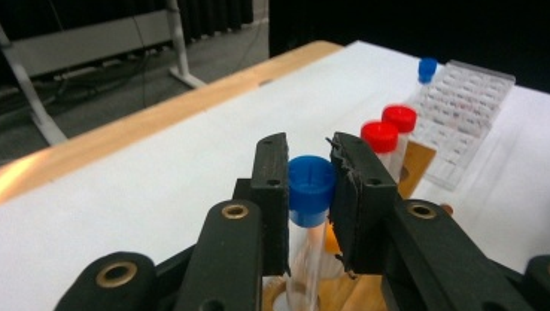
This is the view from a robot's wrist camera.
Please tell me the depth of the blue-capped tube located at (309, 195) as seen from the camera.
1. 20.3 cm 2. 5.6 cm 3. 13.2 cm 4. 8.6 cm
4. 8.6 cm
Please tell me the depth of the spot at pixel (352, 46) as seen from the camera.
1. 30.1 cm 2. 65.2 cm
2. 65.2 cm
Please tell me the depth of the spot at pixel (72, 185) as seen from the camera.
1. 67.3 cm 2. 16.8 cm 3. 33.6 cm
3. 33.6 cm
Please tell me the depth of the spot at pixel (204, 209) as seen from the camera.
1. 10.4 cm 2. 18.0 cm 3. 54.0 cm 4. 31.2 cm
4. 31.2 cm
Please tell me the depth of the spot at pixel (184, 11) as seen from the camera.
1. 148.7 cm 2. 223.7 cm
2. 223.7 cm
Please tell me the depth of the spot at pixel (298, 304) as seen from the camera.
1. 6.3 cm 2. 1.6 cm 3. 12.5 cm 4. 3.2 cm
3. 12.5 cm
